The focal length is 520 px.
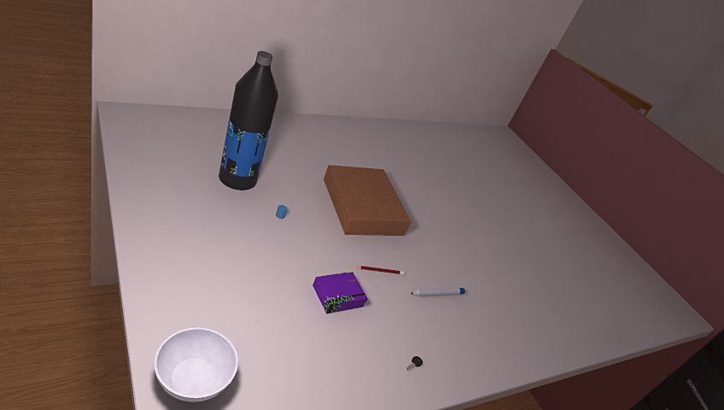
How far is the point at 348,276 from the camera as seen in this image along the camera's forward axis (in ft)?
3.374

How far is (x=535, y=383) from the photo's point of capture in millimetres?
1018

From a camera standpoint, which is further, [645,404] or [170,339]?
[645,404]

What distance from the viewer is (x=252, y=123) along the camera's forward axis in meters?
1.060

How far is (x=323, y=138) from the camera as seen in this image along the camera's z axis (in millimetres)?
1450

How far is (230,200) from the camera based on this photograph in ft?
3.711

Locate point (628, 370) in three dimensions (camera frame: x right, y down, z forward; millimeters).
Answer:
(801, 496, 1551)

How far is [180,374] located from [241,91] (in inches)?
21.33

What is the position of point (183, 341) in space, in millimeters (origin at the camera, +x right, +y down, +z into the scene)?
(-277, 212, 805)

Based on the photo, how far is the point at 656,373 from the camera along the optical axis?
58.16 inches

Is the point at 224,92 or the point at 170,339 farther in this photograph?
the point at 224,92

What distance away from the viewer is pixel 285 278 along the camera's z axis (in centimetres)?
100.7

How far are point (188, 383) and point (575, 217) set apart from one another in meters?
1.225

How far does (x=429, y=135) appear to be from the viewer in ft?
5.498

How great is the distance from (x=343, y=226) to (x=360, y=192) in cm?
10.3

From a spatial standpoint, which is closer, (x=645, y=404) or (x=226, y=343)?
(x=226, y=343)

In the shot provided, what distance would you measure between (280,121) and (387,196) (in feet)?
1.343
